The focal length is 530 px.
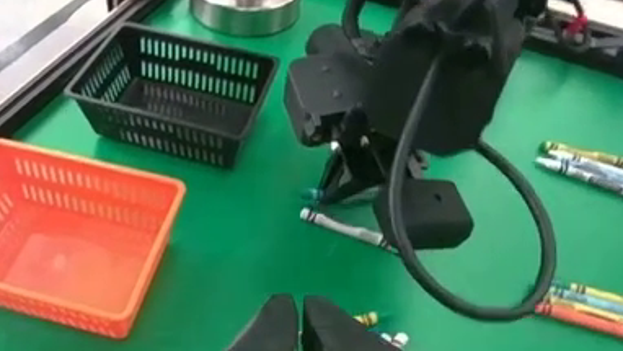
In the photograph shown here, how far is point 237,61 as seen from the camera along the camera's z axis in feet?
1.616

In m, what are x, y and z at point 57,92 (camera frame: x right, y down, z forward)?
(-0.243, -0.080, 0.489)

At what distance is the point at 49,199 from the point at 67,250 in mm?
45

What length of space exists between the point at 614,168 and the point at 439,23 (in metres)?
0.357

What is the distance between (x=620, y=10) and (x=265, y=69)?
19.80 inches

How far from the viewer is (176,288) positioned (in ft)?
1.225

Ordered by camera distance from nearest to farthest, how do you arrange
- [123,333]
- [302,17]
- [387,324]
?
[123,333] < [387,324] < [302,17]

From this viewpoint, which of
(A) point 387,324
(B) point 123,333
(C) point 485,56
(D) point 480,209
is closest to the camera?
(C) point 485,56

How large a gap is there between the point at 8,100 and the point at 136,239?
0.189 meters

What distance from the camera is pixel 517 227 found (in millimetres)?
460

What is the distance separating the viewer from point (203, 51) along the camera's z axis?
1.618 feet

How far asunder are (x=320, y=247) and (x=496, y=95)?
0.203 meters

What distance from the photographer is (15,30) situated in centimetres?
198.6

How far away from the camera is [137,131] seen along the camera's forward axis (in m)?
0.440

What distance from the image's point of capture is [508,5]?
0.252 m

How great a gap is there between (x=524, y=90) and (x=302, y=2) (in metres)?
0.271

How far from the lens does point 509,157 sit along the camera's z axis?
518 mm

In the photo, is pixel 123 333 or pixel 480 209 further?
pixel 480 209

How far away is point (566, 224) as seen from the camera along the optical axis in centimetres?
47.1

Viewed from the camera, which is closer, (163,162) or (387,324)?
(387,324)

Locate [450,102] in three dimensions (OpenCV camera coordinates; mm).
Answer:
(64, -33, 258)

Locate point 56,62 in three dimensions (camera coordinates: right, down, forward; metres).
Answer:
(-0.246, -0.108, 0.494)

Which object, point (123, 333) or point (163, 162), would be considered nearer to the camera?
point (123, 333)
